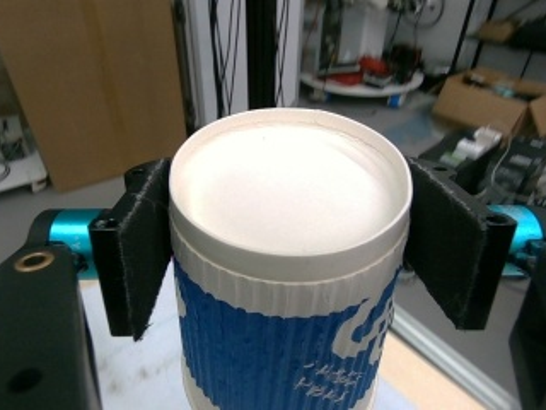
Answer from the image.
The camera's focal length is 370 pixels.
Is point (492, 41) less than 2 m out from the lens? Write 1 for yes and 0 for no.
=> 0
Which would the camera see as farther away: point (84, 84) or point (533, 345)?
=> Point (84, 84).
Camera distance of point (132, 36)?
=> About 1.70 m.
